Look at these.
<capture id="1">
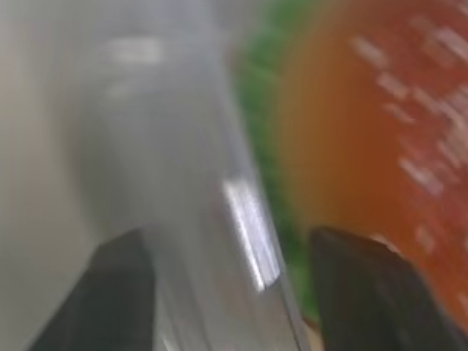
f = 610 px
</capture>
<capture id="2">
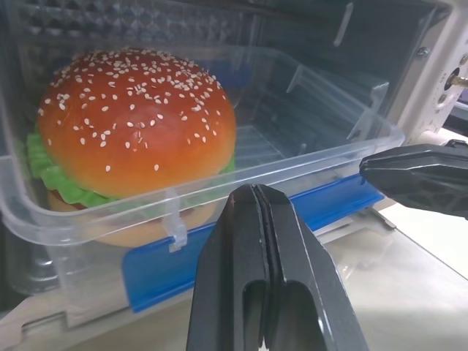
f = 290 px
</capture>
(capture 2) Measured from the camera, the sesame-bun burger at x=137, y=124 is 13.7 centimetres away.
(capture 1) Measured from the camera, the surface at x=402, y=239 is 9.4 centimetres away.
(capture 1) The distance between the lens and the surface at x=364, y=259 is 8.1 centimetres.
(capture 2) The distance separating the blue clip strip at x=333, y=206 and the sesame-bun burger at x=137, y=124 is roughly 12.9 centimetres.
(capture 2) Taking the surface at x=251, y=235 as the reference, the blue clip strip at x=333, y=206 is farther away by 11.9 centimetres.
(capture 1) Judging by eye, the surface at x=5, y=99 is 11.4 centimetres from the camera.
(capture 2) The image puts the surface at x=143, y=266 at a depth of 11.2 centimetres.
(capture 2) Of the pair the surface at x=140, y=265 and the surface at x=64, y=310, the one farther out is the surface at x=64, y=310.
